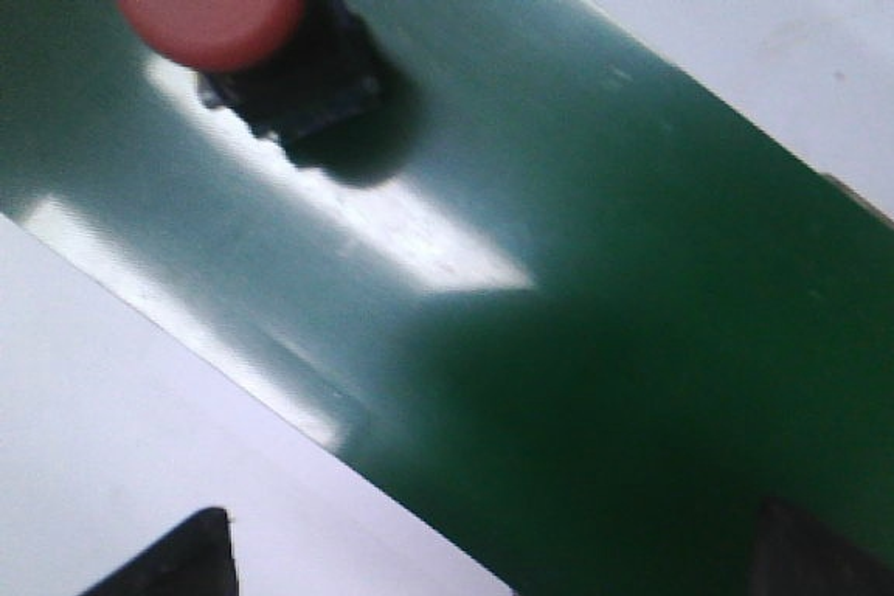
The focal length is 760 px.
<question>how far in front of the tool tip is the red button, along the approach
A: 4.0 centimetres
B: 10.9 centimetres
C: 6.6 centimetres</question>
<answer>C: 6.6 centimetres</answer>
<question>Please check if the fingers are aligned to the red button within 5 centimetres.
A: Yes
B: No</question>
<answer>B: No</answer>
